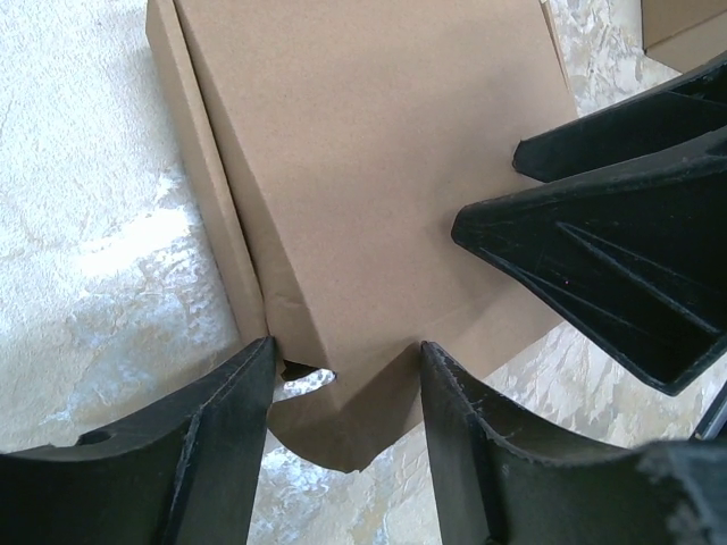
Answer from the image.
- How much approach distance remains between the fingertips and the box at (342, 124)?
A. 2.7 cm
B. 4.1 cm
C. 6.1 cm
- C.
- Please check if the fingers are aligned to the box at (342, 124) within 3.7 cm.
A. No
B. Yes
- A.
